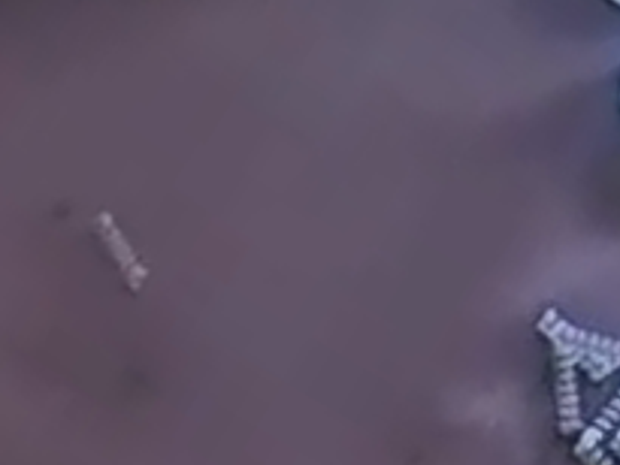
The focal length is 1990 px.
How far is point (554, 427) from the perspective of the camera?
0.26 meters

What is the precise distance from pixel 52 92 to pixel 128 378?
0.04 meters

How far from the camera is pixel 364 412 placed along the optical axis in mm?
257

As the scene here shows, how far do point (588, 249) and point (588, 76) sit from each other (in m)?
0.03

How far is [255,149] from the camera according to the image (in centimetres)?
26.8

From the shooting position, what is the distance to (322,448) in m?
0.26

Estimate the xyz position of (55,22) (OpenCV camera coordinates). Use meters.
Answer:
(-0.034, -0.028, 0.274)

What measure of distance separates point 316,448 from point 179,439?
18 mm

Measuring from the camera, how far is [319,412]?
0.844 feet

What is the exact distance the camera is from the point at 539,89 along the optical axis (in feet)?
0.89

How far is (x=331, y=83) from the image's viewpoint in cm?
27.1

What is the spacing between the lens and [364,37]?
0.895 feet

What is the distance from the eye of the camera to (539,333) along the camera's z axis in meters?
0.26

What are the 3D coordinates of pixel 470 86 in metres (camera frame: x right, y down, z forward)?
(0.022, -0.020, 0.271)

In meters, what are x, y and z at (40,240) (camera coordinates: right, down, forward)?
(-0.036, 0.001, 0.266)
